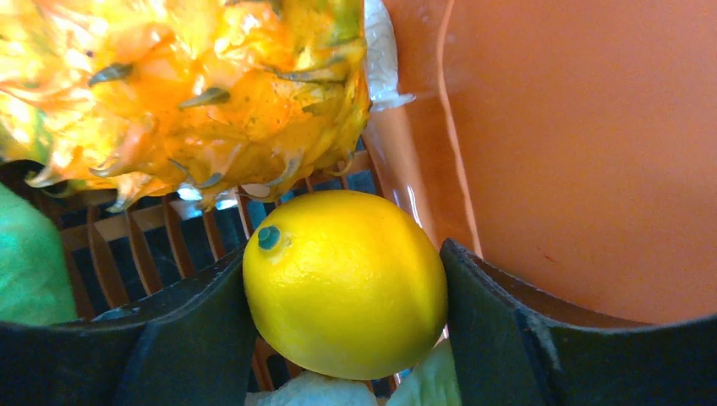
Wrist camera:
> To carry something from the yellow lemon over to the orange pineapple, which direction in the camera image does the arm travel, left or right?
left
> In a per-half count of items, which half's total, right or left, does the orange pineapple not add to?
right
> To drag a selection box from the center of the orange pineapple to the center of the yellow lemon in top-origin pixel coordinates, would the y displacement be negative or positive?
positive
